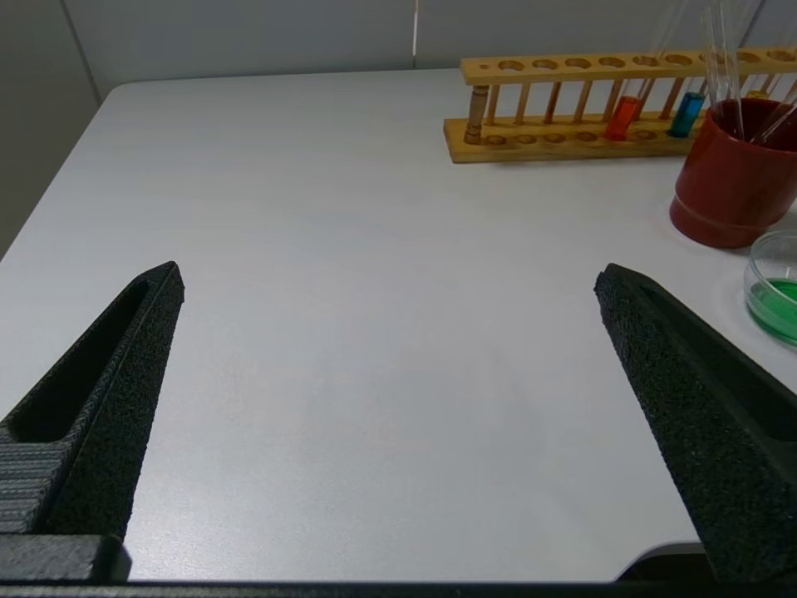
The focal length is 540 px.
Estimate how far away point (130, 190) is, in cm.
50.3
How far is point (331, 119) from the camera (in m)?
0.57
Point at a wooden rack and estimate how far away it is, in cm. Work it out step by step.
Location: (553, 135)
Edge pixels: (573, 54), (576, 158)
Size in the image = √((576 − 573)² + (158 − 54)²) = 104 px
Actual size ≈ 9.3 cm
Depth = focal length × actual size / size in the image = 540 × 9.3 / 104 = 48.3 cm
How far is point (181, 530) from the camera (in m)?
0.28
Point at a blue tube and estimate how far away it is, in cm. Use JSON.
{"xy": [693, 100], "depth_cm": 50.1}
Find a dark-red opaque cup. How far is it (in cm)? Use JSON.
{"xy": [740, 180], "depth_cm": 38.0}
